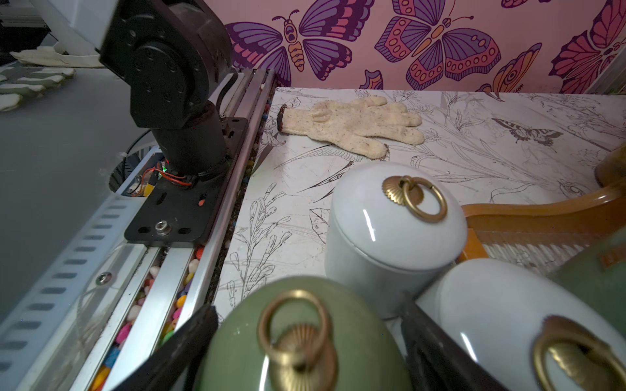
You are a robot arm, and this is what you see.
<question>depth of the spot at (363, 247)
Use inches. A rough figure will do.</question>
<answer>4</answer>
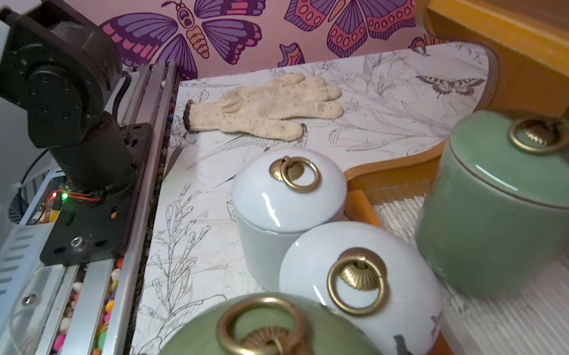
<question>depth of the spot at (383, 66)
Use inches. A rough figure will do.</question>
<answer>20</answer>
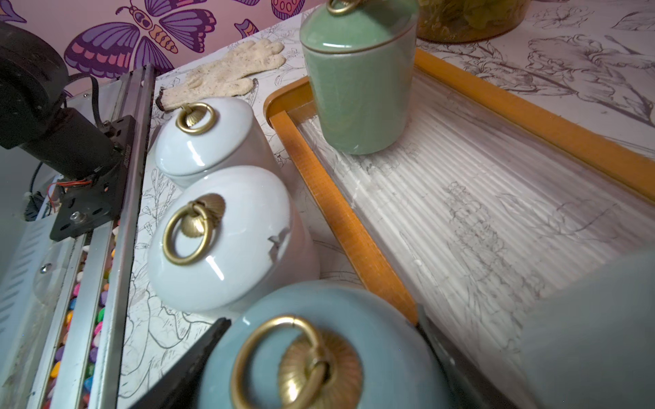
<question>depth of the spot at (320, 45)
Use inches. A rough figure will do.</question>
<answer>6</answer>
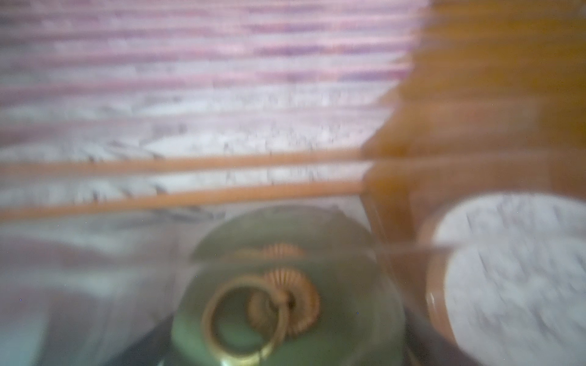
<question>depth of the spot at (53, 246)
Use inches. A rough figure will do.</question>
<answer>7</answer>
